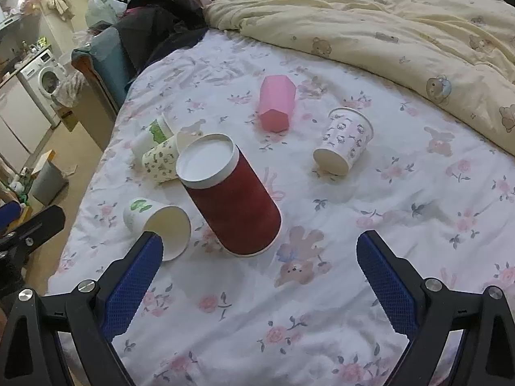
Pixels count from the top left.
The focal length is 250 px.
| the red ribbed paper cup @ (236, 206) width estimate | 6.5 cm |
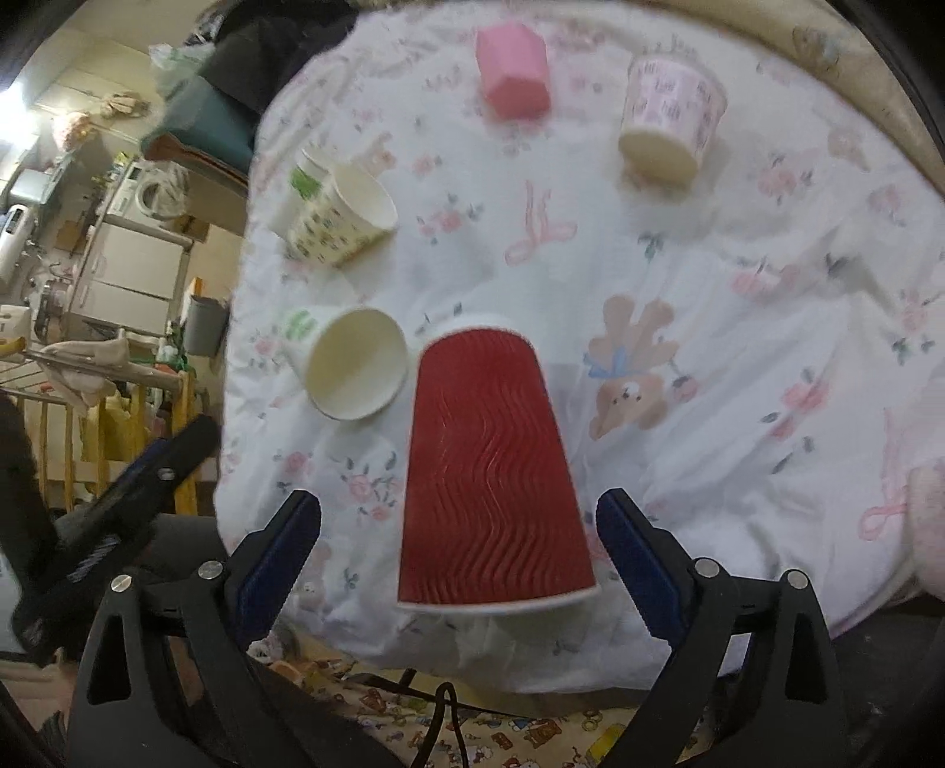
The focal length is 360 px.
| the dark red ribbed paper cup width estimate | 6.7 cm |
